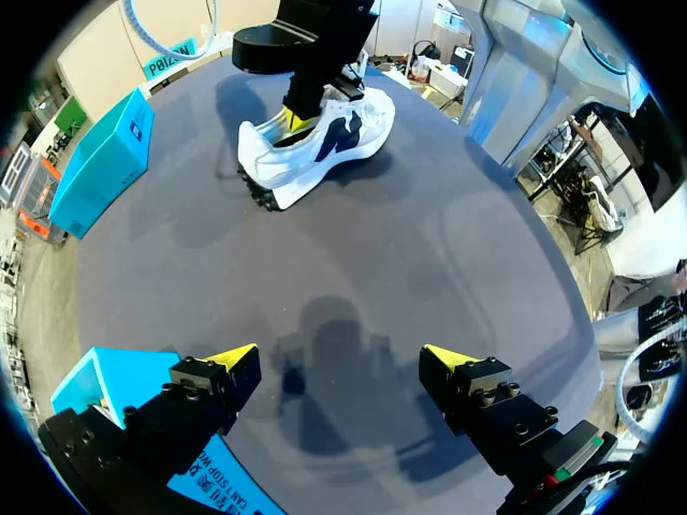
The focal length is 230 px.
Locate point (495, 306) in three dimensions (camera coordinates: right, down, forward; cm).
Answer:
(21.4, 6.1, 25.9)

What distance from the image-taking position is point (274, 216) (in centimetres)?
29.5

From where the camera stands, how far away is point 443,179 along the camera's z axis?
0.324 m

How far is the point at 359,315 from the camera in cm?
25.5

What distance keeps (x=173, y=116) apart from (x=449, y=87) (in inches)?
91.42

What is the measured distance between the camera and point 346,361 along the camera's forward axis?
0.238 meters

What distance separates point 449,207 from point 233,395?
0.339 m

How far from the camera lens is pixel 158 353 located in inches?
7.66

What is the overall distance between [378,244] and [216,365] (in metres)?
0.242

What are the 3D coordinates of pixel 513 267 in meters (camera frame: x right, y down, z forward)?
(0.266, 0.008, 0.278)

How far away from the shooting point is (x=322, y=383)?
0.229 m

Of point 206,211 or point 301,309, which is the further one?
point 206,211

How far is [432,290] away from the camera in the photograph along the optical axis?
0.266 metres

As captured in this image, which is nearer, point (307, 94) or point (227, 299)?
point (307, 94)

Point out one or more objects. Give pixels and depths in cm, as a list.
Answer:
- shoe (321, 145): 25.2 cm

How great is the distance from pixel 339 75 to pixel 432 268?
248mm

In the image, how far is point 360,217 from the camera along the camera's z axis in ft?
0.972

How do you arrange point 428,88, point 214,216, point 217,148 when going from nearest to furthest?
point 214,216
point 217,148
point 428,88
